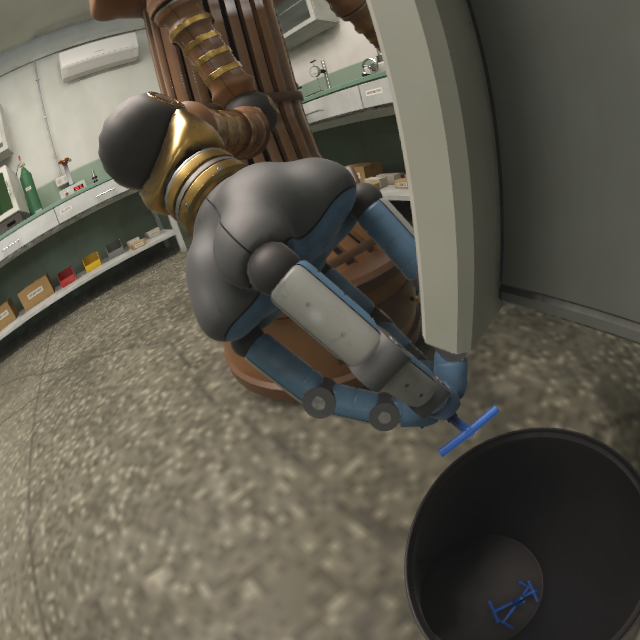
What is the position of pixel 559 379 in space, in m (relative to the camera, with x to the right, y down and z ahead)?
(0.557, 0.138, 0.573)

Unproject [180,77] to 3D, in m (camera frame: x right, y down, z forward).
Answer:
(-0.316, -0.549, 0.512)

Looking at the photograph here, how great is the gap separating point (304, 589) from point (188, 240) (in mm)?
3073

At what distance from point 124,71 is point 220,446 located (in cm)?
355.4

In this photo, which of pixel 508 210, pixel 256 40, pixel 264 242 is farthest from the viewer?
pixel 256 40

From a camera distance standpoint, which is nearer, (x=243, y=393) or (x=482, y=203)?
(x=482, y=203)

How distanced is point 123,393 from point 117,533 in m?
0.55

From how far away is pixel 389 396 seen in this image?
0.19m

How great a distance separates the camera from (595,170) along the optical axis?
0.147 ft

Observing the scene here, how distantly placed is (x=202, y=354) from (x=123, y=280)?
186.0cm

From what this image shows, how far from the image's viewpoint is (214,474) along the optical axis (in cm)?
59.7

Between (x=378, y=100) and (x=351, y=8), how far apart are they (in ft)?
2.40

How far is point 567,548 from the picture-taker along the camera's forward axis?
235 mm

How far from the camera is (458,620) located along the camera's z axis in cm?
26.5

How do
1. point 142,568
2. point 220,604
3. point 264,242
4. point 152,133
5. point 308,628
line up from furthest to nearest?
point 142,568 > point 220,604 > point 308,628 > point 152,133 > point 264,242

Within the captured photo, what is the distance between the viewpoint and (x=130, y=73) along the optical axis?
206.2 cm

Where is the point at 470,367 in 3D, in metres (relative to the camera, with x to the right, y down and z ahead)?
(0.364, 0.115, 0.694)

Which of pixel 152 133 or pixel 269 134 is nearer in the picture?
pixel 152 133

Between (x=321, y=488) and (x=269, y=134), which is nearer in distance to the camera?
(x=269, y=134)

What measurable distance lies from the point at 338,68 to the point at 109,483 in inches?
112.94

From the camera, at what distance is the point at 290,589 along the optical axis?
0.37 metres

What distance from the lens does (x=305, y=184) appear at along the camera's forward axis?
13.9 cm

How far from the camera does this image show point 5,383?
1.25m
